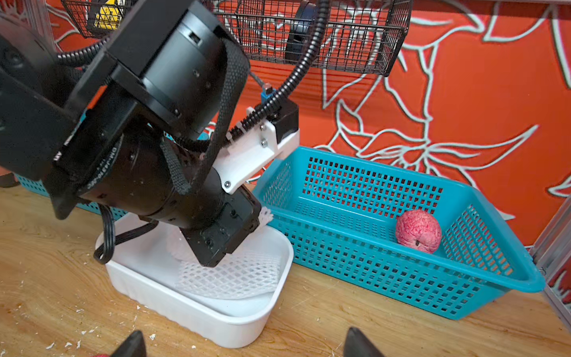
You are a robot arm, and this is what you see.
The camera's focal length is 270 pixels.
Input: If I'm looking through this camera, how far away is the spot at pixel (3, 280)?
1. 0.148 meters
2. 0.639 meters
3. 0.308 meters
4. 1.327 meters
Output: 3
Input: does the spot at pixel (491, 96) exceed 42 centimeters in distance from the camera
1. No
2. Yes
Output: 2
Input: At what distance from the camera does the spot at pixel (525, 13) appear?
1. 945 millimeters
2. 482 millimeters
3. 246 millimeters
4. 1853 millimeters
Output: 2
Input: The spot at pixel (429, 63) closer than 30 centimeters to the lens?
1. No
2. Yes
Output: 1
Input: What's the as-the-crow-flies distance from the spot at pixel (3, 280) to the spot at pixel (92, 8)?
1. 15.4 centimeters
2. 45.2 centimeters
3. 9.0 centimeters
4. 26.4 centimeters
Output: 2
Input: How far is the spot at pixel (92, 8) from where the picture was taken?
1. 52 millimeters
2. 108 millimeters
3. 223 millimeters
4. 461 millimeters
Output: 4
